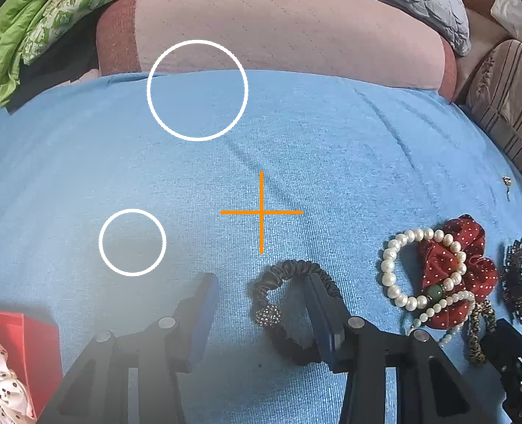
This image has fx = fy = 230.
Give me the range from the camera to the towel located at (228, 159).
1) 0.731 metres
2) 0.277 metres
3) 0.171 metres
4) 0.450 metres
3
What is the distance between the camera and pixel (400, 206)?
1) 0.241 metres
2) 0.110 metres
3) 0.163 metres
3
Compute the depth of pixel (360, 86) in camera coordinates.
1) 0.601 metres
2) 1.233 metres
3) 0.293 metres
3
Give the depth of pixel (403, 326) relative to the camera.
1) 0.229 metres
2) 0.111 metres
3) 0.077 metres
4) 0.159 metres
2
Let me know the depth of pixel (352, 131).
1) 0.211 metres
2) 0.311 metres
1
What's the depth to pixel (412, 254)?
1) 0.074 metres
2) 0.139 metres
2
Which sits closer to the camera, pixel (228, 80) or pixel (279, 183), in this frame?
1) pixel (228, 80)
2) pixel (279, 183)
2
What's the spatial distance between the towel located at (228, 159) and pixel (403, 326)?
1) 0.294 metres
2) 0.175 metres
2
